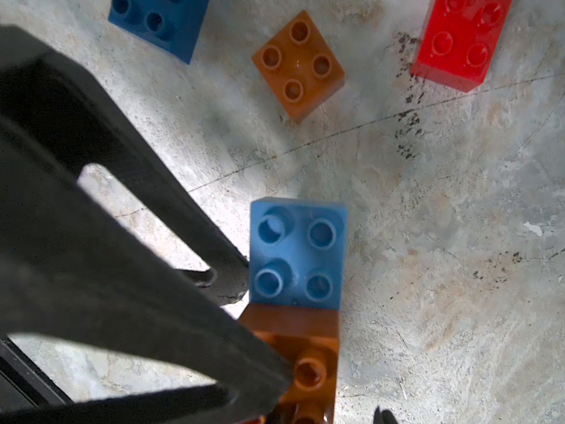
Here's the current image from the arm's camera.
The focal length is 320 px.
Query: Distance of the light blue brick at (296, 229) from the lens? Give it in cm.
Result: About 10.1 cm
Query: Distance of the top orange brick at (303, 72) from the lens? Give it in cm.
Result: About 14.7 cm
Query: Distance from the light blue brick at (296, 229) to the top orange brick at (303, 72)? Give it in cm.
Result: About 8.3 cm
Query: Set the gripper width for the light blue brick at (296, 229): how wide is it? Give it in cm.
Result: About 3.0 cm
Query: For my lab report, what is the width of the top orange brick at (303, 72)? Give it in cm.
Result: About 3.1 cm
